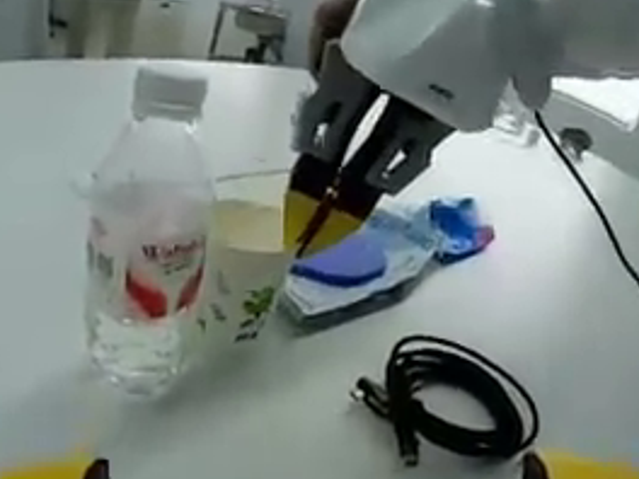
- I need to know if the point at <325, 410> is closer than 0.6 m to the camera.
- yes
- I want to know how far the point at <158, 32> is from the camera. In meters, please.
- Looks like 3.254 m.
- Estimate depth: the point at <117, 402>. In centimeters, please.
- Depth: 25.8 cm.
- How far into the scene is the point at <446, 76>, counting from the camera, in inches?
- Maybe 7.3 in.
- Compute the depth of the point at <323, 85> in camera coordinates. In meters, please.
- About 0.252 m from the camera.
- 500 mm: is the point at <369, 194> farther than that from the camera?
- no
